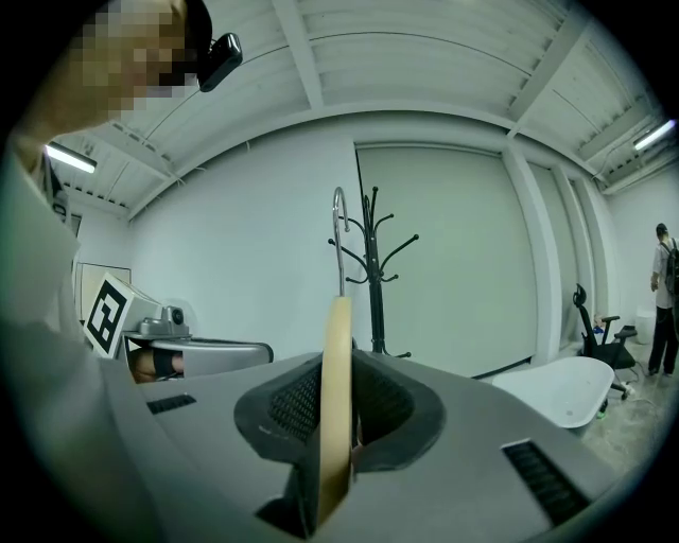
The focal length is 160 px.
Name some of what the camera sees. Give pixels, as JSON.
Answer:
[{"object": "person", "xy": [669, 308]}]

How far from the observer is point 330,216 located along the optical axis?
3.303ft

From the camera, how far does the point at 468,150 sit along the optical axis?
1.050 metres

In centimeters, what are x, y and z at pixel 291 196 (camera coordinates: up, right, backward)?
(53.3, -35.5, -106.1)

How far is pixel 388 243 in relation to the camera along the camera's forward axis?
1095 mm

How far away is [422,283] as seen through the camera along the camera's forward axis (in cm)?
104.1

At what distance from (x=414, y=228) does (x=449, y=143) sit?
976 millimetres

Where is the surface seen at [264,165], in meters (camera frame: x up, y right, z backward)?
(0.876, -0.633, -1.120)

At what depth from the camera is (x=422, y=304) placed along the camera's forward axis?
3.378ft

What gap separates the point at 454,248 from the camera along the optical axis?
40.57 inches

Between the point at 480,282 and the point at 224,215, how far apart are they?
2108mm

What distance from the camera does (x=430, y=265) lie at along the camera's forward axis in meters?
1.045

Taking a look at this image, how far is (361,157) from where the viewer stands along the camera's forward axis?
1182 millimetres

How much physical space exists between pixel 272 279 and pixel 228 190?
0.940m

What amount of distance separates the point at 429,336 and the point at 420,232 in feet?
2.451
